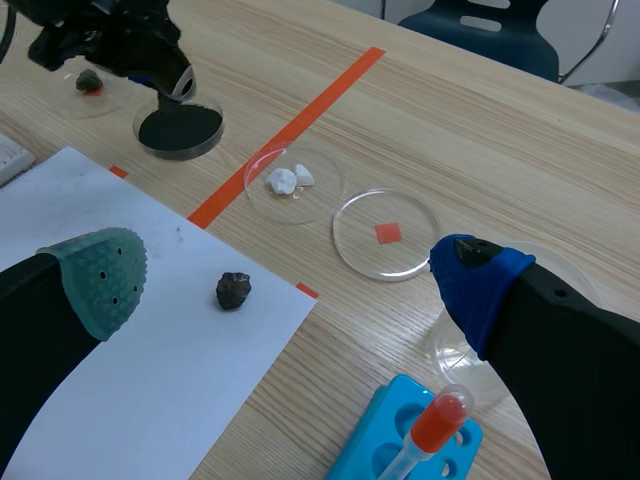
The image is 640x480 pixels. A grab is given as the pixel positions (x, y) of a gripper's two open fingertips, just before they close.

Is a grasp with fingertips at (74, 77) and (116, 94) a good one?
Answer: Yes

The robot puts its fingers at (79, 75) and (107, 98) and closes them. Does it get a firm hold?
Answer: Yes

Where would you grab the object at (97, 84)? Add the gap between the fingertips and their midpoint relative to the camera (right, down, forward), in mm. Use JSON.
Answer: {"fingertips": [[71, 93], [111, 84]], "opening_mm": 42, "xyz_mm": [-259, -164, 426]}

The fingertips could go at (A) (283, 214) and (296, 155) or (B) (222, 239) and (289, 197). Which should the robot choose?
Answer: A

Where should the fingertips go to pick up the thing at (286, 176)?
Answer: [[250, 202], [326, 164]]

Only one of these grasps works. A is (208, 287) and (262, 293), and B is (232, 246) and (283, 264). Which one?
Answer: A

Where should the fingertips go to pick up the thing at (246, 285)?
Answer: [[204, 305], [265, 280]]

